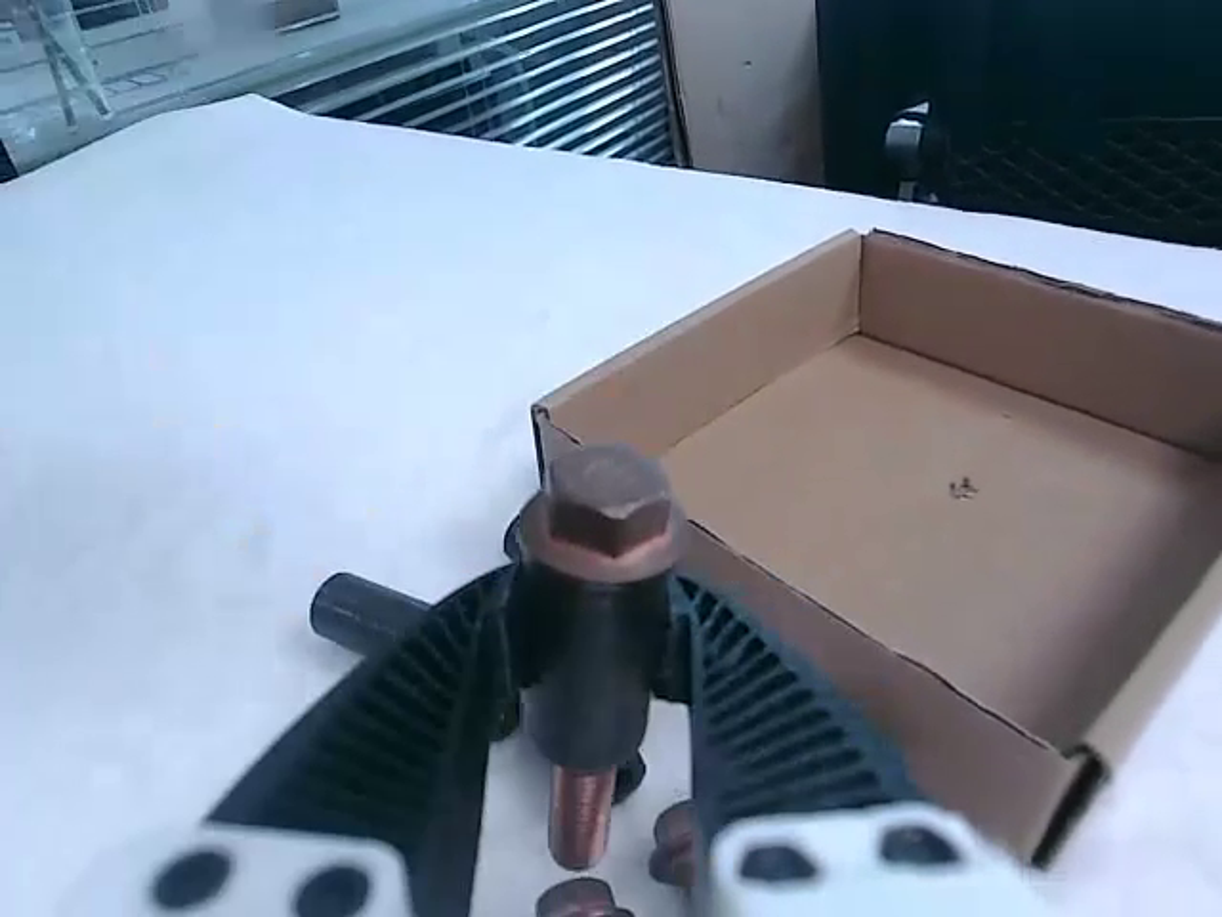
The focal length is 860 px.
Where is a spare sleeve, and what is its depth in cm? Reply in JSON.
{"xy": [367, 612], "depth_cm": 21.9}
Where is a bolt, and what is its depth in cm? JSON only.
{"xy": [602, 501], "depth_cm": 10.0}
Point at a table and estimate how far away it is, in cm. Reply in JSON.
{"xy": [231, 344], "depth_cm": 36.3}
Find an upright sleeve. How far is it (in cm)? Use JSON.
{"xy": [589, 669], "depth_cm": 11.1}
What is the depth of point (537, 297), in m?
0.38
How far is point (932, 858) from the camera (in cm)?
7.5
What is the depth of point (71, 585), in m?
0.26
